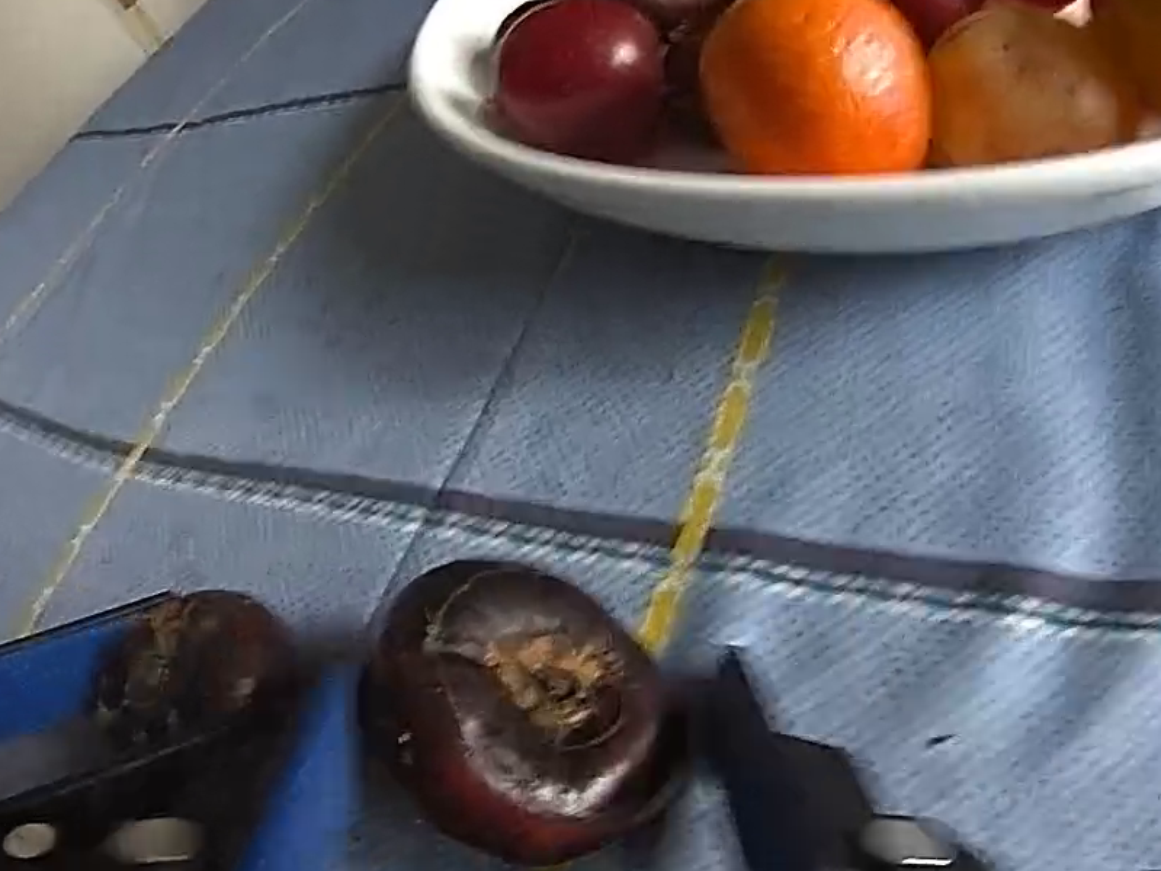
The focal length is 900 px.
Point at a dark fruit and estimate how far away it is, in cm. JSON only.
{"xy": [526, 724], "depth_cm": 10.9}
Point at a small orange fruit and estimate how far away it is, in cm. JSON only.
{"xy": [808, 69], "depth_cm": 13.3}
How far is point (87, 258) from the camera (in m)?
0.340
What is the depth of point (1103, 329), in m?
0.138
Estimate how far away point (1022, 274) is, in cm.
15.2
